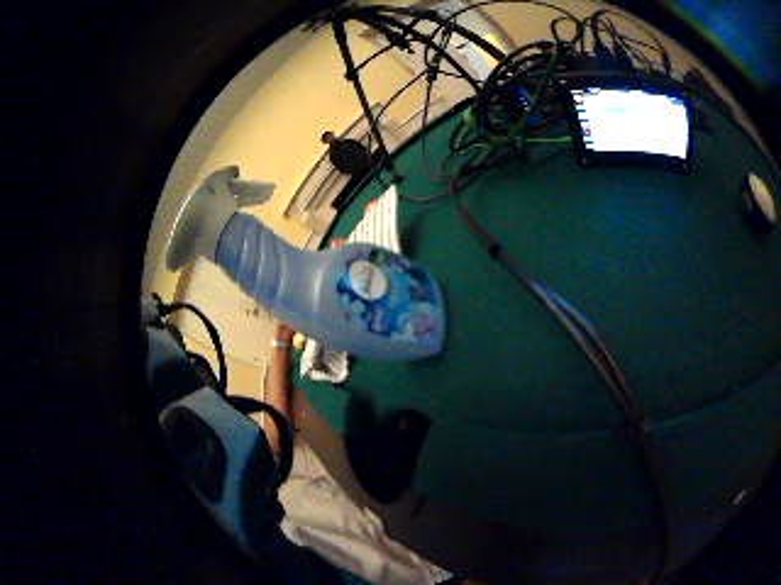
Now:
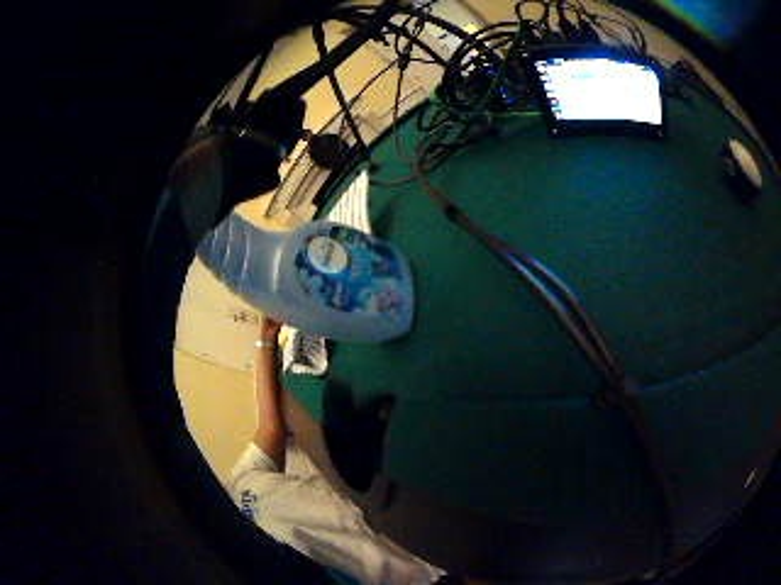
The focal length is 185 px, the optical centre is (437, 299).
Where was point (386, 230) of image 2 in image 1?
[414, 248]
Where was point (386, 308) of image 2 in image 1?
[422, 332]
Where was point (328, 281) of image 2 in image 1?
[369, 307]
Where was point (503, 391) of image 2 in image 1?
[528, 414]
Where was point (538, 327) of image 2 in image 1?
[563, 359]
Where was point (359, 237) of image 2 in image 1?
[395, 260]
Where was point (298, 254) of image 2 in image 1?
[340, 279]
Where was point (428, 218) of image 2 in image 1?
[457, 240]
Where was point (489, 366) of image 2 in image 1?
[515, 392]
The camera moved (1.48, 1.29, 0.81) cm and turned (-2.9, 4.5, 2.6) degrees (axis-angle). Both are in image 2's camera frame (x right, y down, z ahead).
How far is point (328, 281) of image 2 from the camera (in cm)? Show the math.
Match in image 1: (369, 307)
Lens distortion: too large to triangulate
Depth ≈ 10.9 cm
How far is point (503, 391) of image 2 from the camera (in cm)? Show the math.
Match in image 1: (528, 414)
Lens distortion: too large to triangulate
Depth ≈ 10.3 cm
